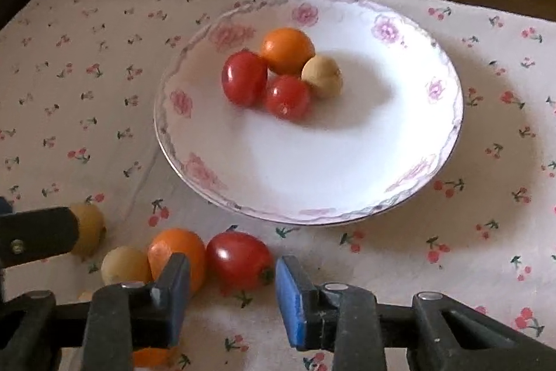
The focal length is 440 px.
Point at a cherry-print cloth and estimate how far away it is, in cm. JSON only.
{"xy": [534, 226], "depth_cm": 20.7}
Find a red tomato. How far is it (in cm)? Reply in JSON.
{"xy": [238, 257], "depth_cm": 21.1}
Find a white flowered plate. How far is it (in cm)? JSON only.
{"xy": [365, 149], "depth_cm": 25.3}
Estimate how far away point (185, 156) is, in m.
0.249
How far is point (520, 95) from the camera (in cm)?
25.8
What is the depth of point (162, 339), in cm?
9.5
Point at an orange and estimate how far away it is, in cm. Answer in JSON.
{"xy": [287, 49], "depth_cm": 27.5}
